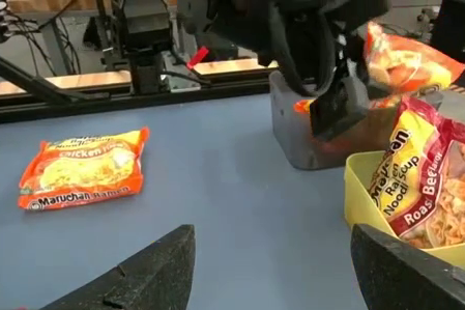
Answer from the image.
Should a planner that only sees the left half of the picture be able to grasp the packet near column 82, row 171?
yes
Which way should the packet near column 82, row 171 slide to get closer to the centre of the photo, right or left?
right
